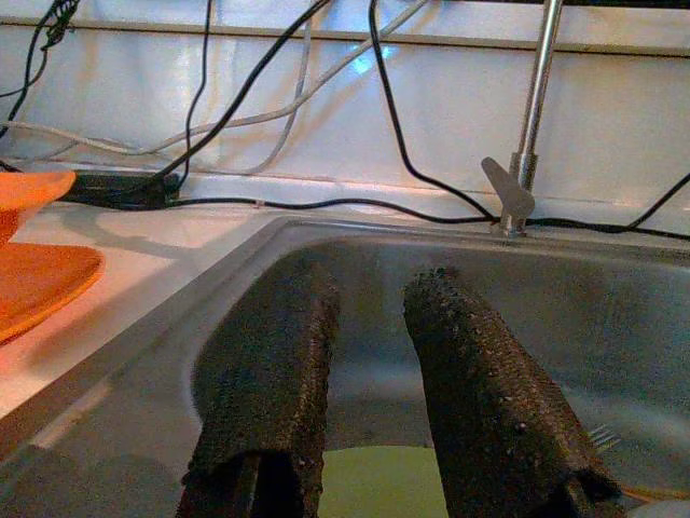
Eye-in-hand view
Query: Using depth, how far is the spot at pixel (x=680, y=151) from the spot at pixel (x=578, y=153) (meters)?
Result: The spot at pixel (x=578, y=153) lies at a distance from the spot at pixel (x=680, y=151) of about 0.109 m.
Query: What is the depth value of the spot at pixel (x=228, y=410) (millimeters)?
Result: The estimated depth of the spot at pixel (x=228, y=410) from the camera is 62 mm.
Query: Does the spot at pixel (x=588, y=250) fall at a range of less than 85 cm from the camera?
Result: Yes.
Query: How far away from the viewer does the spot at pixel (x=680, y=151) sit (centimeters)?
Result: Along the camera's viewing axis, the spot at pixel (x=680, y=151) is 48.5 cm out.
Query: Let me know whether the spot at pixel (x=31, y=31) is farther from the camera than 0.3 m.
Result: Yes.
